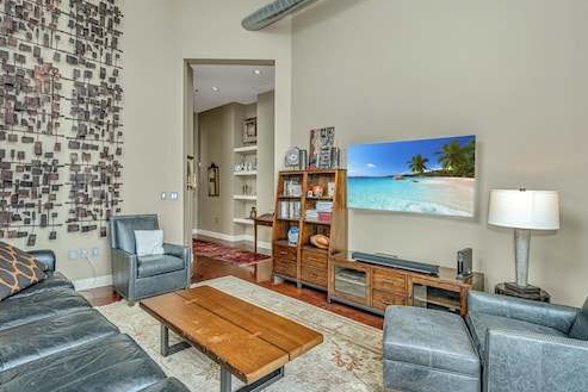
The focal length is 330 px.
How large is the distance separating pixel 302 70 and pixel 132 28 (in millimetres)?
2397

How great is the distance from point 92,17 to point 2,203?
2.44 m

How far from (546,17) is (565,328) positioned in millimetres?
2496

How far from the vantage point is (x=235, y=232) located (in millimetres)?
7670

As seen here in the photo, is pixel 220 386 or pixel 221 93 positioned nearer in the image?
pixel 220 386

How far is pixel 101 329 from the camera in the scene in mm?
1953

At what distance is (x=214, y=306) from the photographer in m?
2.42

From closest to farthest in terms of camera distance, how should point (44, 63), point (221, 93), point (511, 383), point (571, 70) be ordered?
1. point (511, 383)
2. point (571, 70)
3. point (44, 63)
4. point (221, 93)

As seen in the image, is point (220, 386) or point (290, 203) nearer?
point (220, 386)

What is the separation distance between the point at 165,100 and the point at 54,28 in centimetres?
147

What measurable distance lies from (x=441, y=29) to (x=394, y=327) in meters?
3.04

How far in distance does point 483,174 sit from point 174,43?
14.5 ft

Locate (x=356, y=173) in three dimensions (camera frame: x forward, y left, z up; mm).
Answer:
(3999, -737, 272)

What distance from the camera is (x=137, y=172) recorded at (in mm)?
4401

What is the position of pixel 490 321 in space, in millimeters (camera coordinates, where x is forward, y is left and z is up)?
(2232, -1295, -830)

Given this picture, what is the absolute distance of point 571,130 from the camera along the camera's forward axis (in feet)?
9.17

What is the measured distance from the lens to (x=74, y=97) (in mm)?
3787

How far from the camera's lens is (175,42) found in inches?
189

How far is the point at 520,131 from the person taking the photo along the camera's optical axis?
3.03 m

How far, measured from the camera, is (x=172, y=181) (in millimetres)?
4808

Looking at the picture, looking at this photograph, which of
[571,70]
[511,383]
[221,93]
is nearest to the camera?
[511,383]

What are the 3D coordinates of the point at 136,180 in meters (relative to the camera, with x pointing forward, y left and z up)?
(4.39, 2.17, 0.21)

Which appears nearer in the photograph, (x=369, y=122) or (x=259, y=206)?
(x=369, y=122)
